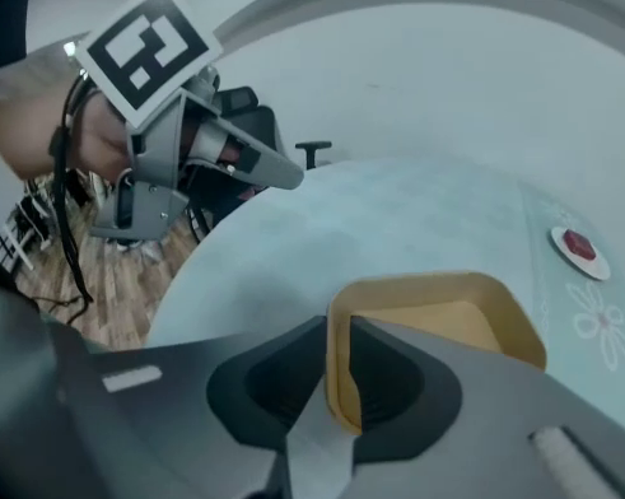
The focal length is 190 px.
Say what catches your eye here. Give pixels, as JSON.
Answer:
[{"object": "container", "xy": [451, 317]}]

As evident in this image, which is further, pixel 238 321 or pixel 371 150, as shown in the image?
pixel 371 150

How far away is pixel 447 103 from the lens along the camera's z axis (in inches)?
19.21

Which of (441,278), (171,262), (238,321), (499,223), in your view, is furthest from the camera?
(171,262)

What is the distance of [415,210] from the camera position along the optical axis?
0.319 metres

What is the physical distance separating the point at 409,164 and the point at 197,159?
58.4 centimetres

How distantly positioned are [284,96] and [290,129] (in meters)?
0.216

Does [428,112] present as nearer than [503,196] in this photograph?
No

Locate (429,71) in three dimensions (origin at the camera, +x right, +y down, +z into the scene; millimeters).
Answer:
(423, -670, 462)

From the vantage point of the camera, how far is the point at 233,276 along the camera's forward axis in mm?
242

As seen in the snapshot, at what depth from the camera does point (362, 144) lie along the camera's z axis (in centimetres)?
83.4

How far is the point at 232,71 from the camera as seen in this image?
3.801 ft

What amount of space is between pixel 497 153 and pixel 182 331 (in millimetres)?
950

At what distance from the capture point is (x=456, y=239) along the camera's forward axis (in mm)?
251

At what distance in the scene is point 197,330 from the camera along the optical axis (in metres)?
0.190

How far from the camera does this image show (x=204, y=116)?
0.363 feet

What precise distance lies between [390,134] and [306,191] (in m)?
0.605

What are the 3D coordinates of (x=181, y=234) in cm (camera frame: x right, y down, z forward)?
(-144.7, -13.3, 196.1)
